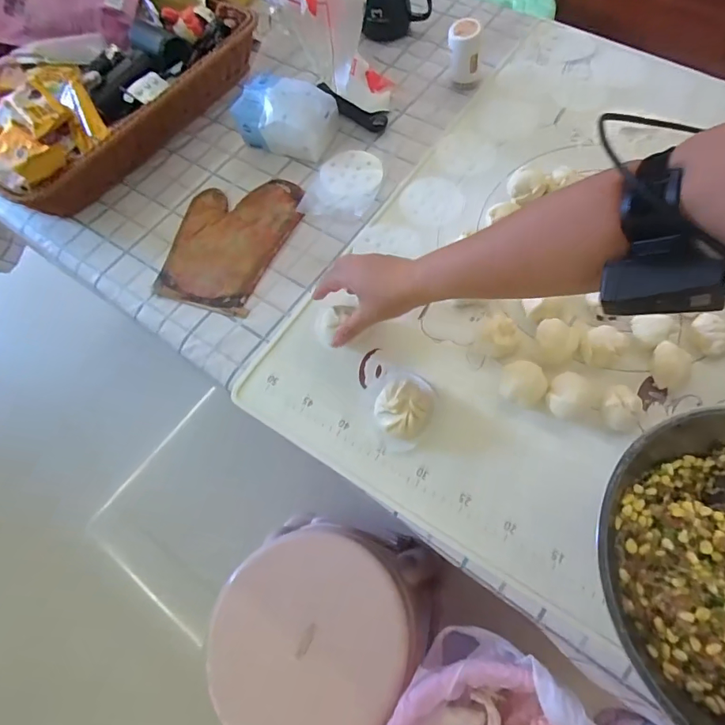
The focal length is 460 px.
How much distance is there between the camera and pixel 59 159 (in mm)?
607

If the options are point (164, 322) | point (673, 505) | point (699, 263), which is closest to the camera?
point (699, 263)

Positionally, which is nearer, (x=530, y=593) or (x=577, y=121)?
(x=530, y=593)

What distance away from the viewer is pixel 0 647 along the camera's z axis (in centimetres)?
121.5

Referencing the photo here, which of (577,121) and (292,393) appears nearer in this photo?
(292,393)

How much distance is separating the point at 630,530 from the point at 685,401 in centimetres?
16.6

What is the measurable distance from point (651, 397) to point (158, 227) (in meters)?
0.656

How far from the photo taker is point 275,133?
2.117 ft

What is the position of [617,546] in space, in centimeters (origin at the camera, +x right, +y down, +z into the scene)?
(23.1, 16.6, 39.5)

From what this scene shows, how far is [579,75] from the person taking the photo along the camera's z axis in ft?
2.191

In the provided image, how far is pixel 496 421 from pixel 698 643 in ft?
0.809

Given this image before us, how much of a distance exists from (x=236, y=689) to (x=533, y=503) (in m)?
0.431

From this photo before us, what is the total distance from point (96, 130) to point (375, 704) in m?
0.826

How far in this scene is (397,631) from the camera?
0.628 metres

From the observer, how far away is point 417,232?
60.1 centimetres

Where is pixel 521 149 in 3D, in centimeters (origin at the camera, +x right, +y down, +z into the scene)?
(23.0, -30.6, 62.8)

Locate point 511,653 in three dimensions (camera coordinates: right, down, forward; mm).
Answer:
(195, 375, 589)

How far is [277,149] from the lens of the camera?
66.8 cm

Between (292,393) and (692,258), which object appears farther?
(292,393)

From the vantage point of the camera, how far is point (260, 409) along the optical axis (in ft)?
1.743

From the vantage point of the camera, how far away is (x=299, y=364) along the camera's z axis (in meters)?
0.544

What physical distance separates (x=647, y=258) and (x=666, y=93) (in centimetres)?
58.0

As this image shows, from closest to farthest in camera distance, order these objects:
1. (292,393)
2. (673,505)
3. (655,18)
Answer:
(673,505) → (292,393) → (655,18)
